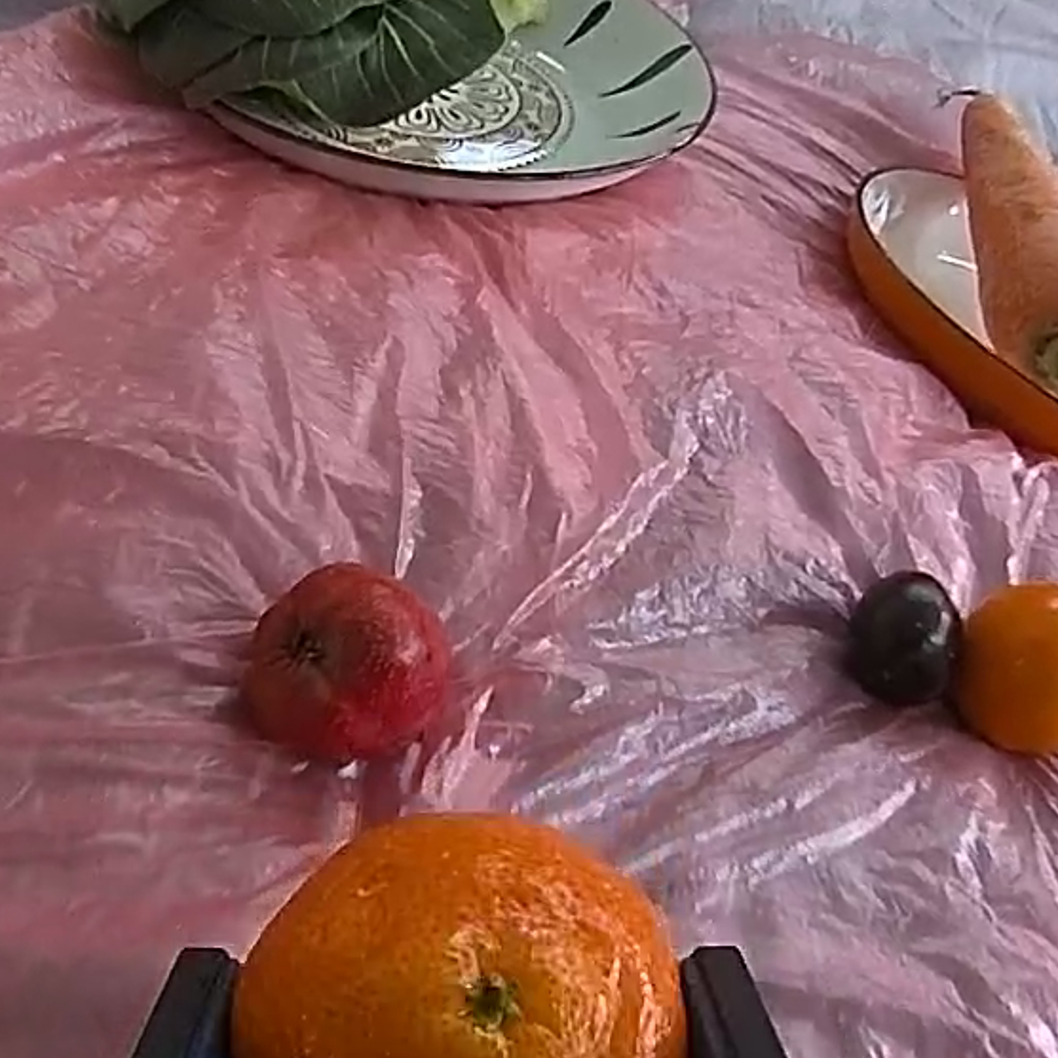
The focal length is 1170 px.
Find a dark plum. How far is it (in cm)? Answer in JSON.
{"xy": [905, 637], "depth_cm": 23.3}
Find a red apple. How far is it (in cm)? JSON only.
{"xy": [350, 665], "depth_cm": 18.6}
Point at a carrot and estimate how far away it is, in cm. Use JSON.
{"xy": [1043, 282], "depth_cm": 31.3}
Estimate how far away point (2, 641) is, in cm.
18.4
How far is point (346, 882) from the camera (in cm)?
10.5
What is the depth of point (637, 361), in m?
0.265
